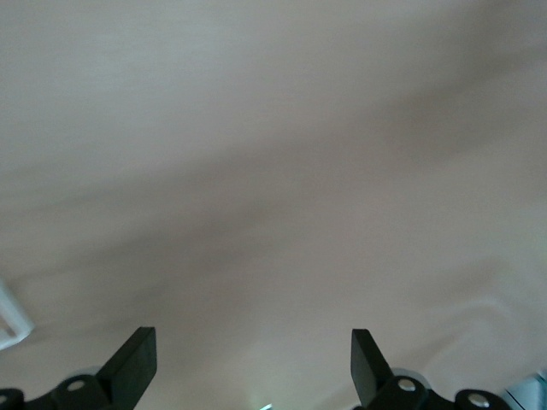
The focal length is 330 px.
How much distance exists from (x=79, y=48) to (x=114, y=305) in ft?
1.087

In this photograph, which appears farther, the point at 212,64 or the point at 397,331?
the point at 397,331

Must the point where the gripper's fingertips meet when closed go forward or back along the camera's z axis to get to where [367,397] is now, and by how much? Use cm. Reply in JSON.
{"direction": "back", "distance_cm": 4.4}

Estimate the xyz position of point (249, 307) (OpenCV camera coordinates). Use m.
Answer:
(-0.043, 0.156, 0.524)

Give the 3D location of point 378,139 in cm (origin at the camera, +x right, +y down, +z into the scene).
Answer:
(15.3, -10.4, 49.6)

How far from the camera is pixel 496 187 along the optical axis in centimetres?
58.4

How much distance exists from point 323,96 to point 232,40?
0.457 feet

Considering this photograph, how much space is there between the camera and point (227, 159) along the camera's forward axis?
0.446 meters

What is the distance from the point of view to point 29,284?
1.401 ft

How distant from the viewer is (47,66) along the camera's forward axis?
1.193ft

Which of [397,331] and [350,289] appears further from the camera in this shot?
[397,331]

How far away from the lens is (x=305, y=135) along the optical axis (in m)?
0.465

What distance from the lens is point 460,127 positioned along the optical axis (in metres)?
0.527

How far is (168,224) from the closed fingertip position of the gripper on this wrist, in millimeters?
320

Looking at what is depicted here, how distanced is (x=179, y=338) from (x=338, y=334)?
275mm

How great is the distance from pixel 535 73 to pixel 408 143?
24.6 cm

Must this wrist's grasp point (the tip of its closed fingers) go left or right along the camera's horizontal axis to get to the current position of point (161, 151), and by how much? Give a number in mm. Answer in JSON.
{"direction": "left", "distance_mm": 135}

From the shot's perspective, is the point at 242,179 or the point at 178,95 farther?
the point at 242,179

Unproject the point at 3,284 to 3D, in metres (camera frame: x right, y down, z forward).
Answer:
(-0.347, 0.096, 0.418)

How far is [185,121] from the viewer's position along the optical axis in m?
0.418

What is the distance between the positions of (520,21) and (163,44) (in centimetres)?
52.1

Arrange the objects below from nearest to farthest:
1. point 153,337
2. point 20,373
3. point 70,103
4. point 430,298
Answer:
point 153,337, point 70,103, point 20,373, point 430,298

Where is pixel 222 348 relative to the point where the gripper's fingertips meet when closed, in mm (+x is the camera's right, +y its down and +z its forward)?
(-76, 165, 370)

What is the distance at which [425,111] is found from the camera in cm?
50.2

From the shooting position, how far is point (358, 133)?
0.485 meters

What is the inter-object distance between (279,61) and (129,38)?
0.179m

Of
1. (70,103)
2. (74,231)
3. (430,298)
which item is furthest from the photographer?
(430,298)
